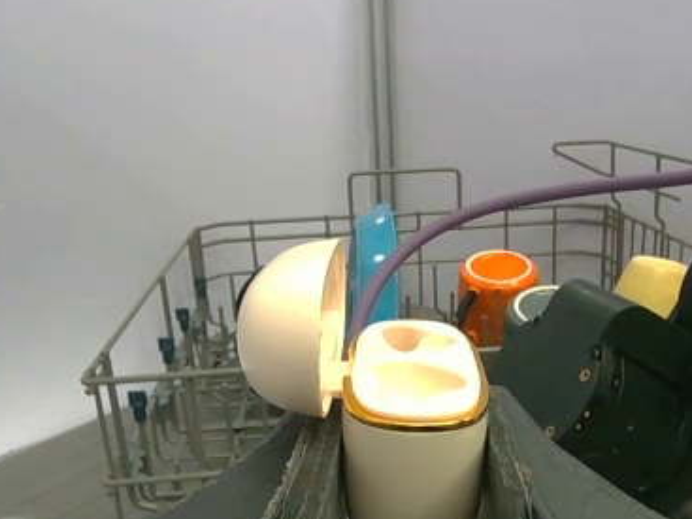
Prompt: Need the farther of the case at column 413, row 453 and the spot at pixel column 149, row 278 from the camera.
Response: The spot at pixel column 149, row 278, it's more distant.

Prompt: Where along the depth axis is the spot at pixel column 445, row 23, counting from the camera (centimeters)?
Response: Looks like 94.1 cm.

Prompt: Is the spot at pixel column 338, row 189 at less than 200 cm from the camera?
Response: yes

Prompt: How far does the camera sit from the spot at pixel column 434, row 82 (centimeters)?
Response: Depth: 97.1 cm.

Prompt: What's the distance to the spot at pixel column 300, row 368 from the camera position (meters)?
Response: That's 0.102 m.

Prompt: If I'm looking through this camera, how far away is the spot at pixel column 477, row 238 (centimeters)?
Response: About 97.8 cm.

